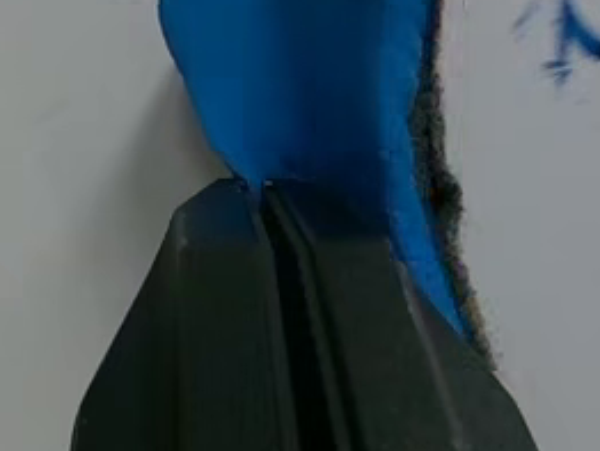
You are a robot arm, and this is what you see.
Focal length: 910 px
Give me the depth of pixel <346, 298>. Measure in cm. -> About 7.2 cm.
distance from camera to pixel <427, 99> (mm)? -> About 111 mm.
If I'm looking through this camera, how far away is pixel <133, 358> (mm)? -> About 70 mm.
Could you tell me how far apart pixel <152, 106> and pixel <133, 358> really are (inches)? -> About 2.3 in.
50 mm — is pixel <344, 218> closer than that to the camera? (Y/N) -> N.
